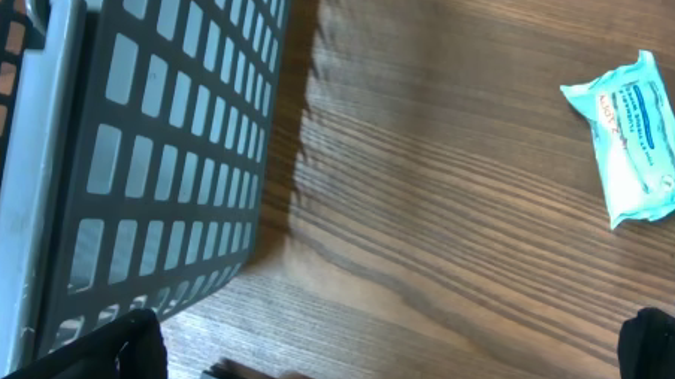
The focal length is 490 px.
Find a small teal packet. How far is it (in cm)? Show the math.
Pixel: (623, 103)
Endpoints: (608, 72), (660, 217)
Span in the image = √((660 − 608)² + (217 − 72)²) = 154 px
Physical span ≈ 11.5 cm
Distance from the camera = focal length × physical span / span in the image = 490 × 11.5 / 154 = 36.6 cm
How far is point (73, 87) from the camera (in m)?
0.163
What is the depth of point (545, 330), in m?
0.380
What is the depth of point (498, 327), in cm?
38.5
